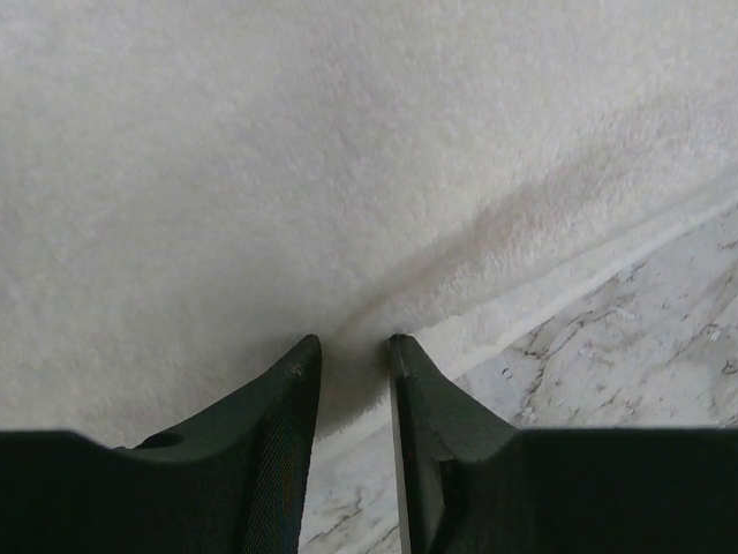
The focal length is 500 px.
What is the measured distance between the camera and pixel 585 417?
21.6cm

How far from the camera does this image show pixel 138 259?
0.429 feet

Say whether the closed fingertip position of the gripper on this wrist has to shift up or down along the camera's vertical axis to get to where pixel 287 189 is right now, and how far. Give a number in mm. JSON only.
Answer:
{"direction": "up", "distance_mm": 44}

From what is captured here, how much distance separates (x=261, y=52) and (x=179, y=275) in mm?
61

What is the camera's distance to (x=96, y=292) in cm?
13.0

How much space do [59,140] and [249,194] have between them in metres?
0.044

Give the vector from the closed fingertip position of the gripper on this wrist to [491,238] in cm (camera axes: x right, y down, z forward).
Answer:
(4.4, -3.3, 1.1)

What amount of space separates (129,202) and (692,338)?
231 millimetres

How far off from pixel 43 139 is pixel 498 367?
157 mm

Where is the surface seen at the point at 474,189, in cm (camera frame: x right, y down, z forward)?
(3.2, -2.6, 15.1)

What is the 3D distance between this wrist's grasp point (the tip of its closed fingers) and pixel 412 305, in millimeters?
24

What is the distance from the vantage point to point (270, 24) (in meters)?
0.121

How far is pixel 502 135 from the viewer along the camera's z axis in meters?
0.147

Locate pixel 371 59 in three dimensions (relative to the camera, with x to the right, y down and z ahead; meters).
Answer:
(0.001, -0.057, 0.131)

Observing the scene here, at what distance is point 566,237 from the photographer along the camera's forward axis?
0.170m

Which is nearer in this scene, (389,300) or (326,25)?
(326,25)

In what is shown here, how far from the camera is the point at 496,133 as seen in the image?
146mm

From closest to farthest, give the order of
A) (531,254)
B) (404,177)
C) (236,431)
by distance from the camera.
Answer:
1. (236,431)
2. (404,177)
3. (531,254)

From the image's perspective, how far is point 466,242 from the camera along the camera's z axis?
6.20 inches

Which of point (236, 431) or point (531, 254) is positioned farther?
point (531, 254)

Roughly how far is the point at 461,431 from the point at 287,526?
0.133 feet

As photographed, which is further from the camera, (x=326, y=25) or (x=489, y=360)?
(x=489, y=360)

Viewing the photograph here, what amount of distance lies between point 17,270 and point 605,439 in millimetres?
136

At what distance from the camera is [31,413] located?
136 millimetres

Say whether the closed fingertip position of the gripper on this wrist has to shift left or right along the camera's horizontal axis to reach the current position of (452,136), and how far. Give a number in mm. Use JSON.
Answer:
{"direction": "right", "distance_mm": 28}

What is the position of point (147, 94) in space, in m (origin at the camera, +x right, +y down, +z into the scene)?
(-0.052, -0.043, 0.118)

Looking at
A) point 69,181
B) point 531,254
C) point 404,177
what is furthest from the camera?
point 531,254
